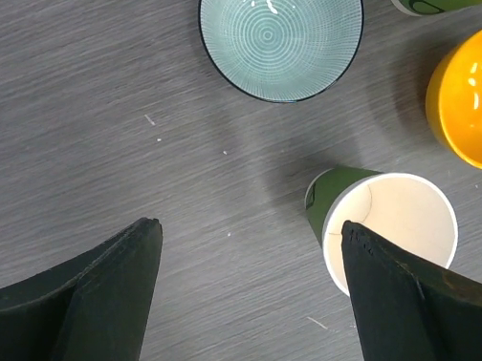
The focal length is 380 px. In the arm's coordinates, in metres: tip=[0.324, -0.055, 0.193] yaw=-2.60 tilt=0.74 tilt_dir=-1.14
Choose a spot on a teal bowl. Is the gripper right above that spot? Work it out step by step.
Teal bowl: pixel (280, 10)
Spot straight below the gripper: (230, 170)
Gap right in the picture ≈ 0.040 m
Gap up in the picture ≈ 0.128 m
Picture right, in the arm's axes = (cos(yaw), sin(yaw)) = (cos(-2.60), sin(-2.60)) = (-0.857, -0.516)
Picture up, in the arm's axes = (-sin(yaw), cos(yaw)) = (0.516, -0.857)
Move = gap right × picture right + gap up × picture up = 0.040 × (-0.857, -0.516) + 0.128 × (0.516, -0.857) = (0.032, -0.130) m
New position = tip + move = (0.324, -0.055) + (0.032, -0.130) = (0.356, -0.185) m
Distance to move = √(0.032² + (-0.130)²) = 0.134 m
Lined up (within 0.02 m)? 0.134 ≥ 0.02, so no
